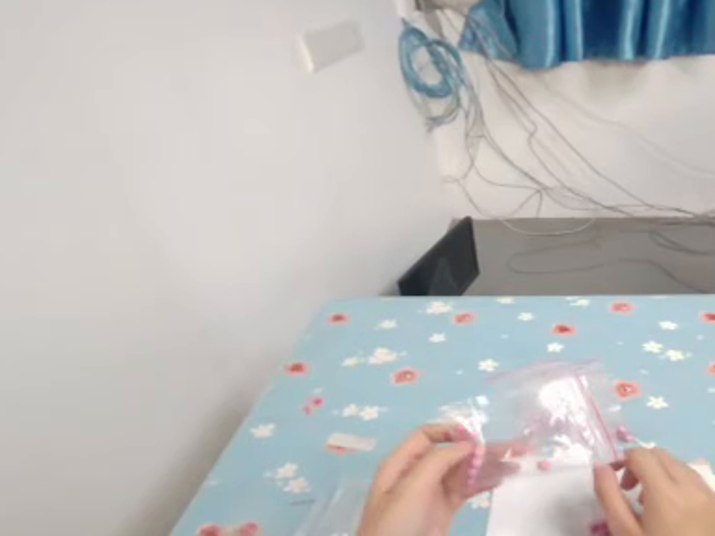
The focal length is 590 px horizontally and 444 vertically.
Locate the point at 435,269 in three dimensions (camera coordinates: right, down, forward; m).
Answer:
(0.200, 0.006, 1.498)

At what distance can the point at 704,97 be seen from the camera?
1768 mm

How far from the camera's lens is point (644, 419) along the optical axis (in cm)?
47.4

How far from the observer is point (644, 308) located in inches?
24.57

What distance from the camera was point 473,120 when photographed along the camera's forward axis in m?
2.032

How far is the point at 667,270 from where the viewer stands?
1.816 metres

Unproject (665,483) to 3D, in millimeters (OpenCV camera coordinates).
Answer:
(190, 181, 337)

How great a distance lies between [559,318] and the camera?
2.091 feet

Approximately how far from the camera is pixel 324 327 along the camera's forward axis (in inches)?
28.32

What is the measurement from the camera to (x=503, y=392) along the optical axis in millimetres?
551

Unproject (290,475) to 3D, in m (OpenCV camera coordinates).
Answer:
(-0.051, 0.228, 0.517)

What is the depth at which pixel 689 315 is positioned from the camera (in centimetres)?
59.4
